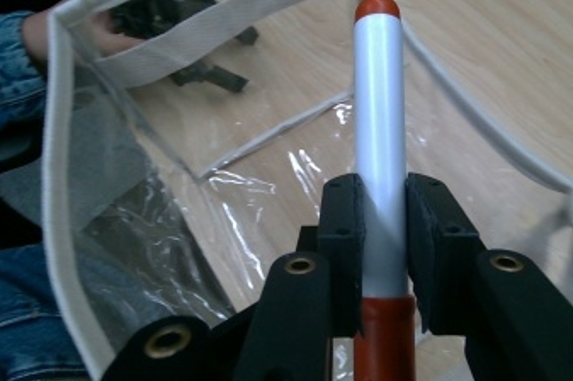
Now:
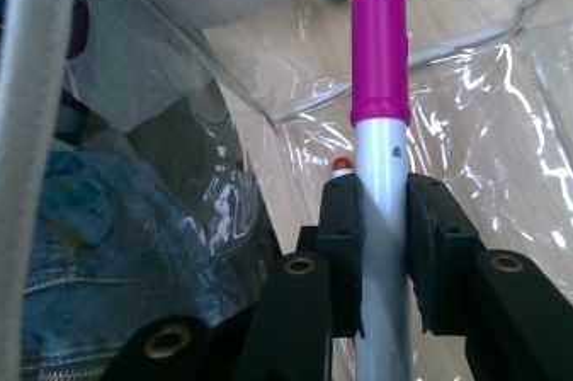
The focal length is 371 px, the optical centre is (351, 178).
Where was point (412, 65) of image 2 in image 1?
[292, 124]
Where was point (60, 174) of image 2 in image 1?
[17, 257]
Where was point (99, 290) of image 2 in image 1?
[59, 322]
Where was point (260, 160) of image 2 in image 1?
[191, 209]
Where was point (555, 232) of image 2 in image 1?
hidden
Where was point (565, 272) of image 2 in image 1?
hidden
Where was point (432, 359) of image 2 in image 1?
hidden
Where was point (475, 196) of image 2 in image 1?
hidden
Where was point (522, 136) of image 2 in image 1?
hidden
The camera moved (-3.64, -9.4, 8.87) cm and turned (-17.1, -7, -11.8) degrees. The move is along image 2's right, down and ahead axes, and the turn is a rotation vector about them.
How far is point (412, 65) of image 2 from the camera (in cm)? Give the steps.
In image 1: (292, 124)
Lens distortion: small
Without the rotation = (292, 124) rotated by (17.1, 7, 11.8) degrees = (360, -4)
Disparity in y = -4 - 65 = -69 px
Pixels from centre = -4 - 178 = -182 px
Depth = (focal length · move down - pixels from centre · move ahead) / disparity = (371 · (-9.4) - (-182) · 8.87) / (-69) = (-3487.4 - (-1614.34)) / (-69) = -1873.06 / (-69) = 27.1 cm
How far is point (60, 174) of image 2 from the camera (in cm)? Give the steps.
In image 1: (17, 257)
Lens distortion: small
Without the rotation = (17, 257) rotated by (17.1, 7, 11.8) degrees = (92, 84)
Disparity in y = 84 - 174 = -90 px
Pixels from centre = 84 - 178 = -94 px
Depth = (focal length · move down - pixels from centre · move ahead) / disparity = (371 · (-9.4) - (-94) · 8.87) / (-90) = (-3487.4 - (-833.78)) / (-90) = -2653.62 / (-90) = 29.5 cm
